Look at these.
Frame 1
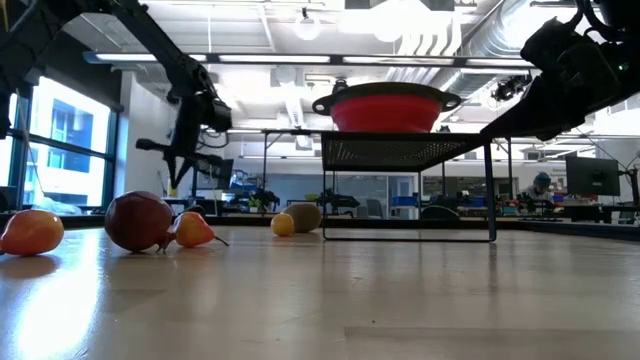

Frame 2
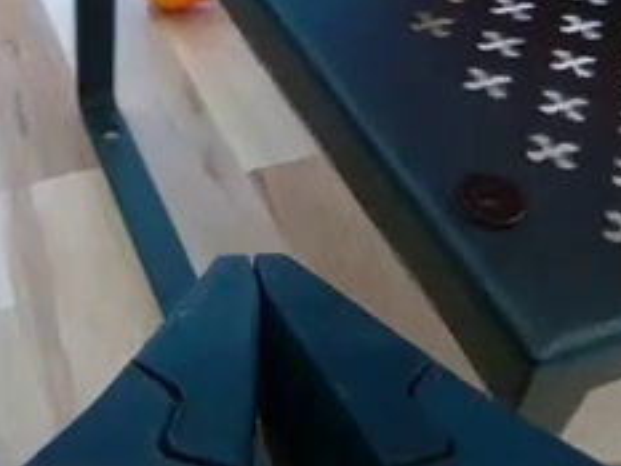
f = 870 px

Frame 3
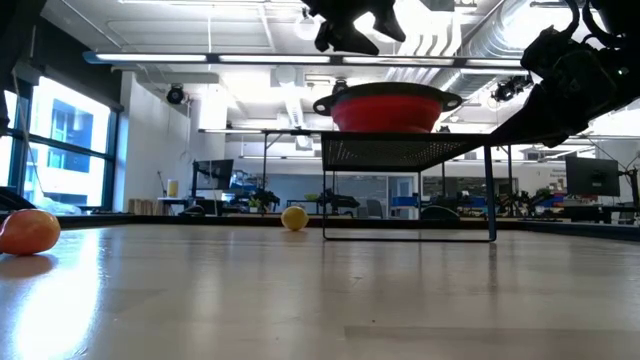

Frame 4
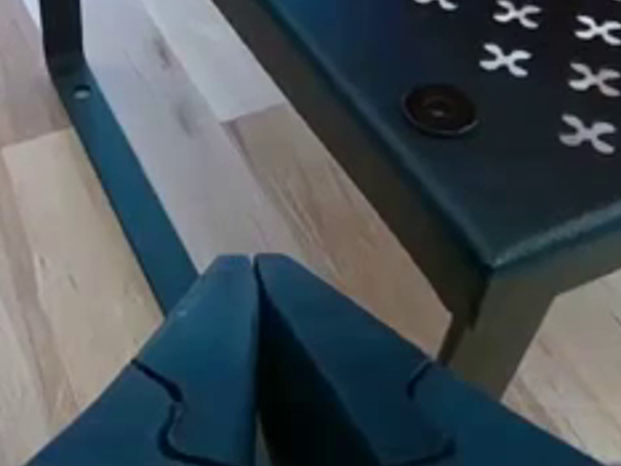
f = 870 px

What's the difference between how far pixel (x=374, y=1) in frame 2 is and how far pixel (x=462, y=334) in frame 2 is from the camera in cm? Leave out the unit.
3.2
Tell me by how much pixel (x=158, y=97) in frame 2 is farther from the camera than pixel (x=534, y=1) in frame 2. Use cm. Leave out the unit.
17.6
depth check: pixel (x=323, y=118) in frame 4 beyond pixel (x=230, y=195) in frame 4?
Nope.
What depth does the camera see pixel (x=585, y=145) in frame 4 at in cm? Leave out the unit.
11.0
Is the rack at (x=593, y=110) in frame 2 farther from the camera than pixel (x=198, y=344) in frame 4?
Yep.
